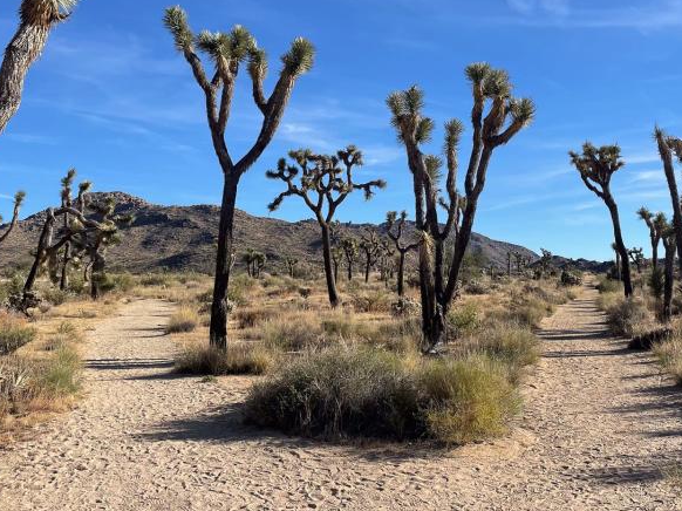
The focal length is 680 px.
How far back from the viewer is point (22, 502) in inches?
247

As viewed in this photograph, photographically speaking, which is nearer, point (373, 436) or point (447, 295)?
point (373, 436)

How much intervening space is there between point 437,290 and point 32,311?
1458cm

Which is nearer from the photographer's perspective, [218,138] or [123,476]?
[123,476]

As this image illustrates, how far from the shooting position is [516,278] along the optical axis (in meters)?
58.2

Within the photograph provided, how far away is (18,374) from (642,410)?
9125 mm

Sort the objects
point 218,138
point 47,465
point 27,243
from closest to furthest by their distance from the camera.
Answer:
point 47,465 < point 218,138 < point 27,243

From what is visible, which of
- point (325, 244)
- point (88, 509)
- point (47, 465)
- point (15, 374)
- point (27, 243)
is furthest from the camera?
point (27, 243)

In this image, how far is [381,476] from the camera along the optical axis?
22.6ft

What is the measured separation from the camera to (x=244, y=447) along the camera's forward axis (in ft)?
26.5

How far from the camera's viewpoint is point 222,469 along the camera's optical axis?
286 inches

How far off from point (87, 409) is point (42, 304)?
17390 mm

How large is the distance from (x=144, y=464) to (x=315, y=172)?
2083 centimetres

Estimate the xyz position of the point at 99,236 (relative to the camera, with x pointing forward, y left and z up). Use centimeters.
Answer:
(3050, 1058, 91)

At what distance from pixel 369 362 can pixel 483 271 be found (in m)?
58.7

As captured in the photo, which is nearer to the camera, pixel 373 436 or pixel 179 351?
pixel 373 436

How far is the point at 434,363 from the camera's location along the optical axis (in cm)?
938

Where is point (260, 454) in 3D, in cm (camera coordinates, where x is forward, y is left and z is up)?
(778, 87, -218)

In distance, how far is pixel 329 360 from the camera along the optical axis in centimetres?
957

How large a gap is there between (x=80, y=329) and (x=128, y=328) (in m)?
1.55

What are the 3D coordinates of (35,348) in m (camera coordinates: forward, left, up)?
(15.27, 6.57, -1.97)

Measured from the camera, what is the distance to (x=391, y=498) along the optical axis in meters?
6.27

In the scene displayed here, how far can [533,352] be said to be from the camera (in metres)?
14.1
